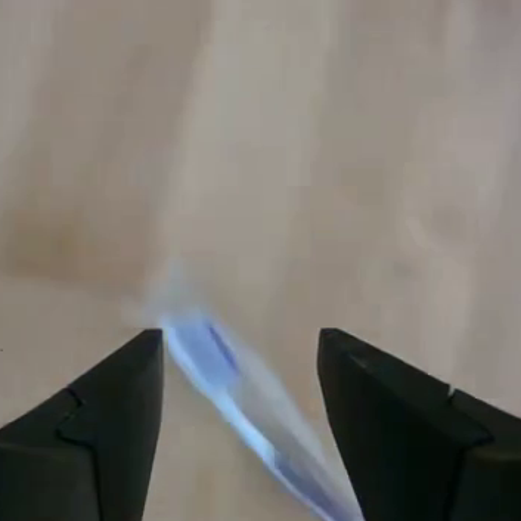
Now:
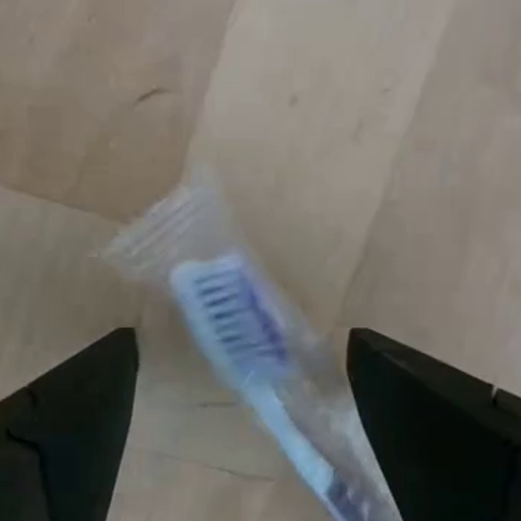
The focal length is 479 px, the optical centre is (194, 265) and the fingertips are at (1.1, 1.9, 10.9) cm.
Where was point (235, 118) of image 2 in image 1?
[191, 221]
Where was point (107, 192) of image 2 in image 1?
[112, 277]
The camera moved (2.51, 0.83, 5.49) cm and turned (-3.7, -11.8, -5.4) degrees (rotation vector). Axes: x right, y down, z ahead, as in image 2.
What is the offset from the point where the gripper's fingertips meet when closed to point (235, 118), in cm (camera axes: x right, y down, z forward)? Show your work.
Match in image 1: (191, 221)
Lens distortion: small
With the camera's turn undone = (191, 221) rotated by (3.7, 11.8, 5.4) degrees = (297, 193)
Shift in y = 193 - 118 = 75 px
Pixels from centre = 193 - 265 = -72 px
Depth = (focal length × move down - pixels from centre × move ahead) / shift = (479 × 0.83 - (-72) × 5.49) / 75 = (397.57 - (-395.28)) / 75 = 792.85 / 75 = 10.6 cm
Right of the camera = (x - centre x) × depth / focal length = (235 - 194) × 10.6 / 479 = 0.9 cm
Down from the camera = (y - centre y) × depth / focal length = (118 - 265) × 10.6 / 479 = -3.3 cm
From the fingertips = (right, down, depth) - fingertips = (0.9, -3.3, 10.6) - (1.1, 1.9, 10.9) = (-0.2, -5.2, -0.3) cm
Would closing now pinch that exact spot? no
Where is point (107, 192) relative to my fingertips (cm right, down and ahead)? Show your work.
Match in image 1: (112, 277)
Lens distortion: small
With the camera's turn undone = (112, 277) rotated by (3.7, 11.8, 5.4) degrees = (212, 243)
Shift in x = 212 - 107 = 105 px
Pixels from centre = 212 - 194 = 18 px
Depth = (focal length × move right - pixels from centre × move ahead) / shift = (479 × 2.51 - 18 × 5.49) / 105 = (1202.29 - 98.82) / 105 = 1103.47 / 105 = 10.5 cm
Right of the camera = (x - centre x) × depth / focal length = (107 - 194) × 10.5 / 479 = -1.9 cm
Down from the camera = (y - centre y) × depth / focal length = (192 - 265) × 10.5 / 479 = -1.6 cm
From the fingertips = (right, down, depth) - fingertips = (-1.9, -1.6, 10.5) - (1.1, 1.9, 10.9) = (-3.0, -3.5, -0.4) cm
Would closing now pinch that exact spot? no
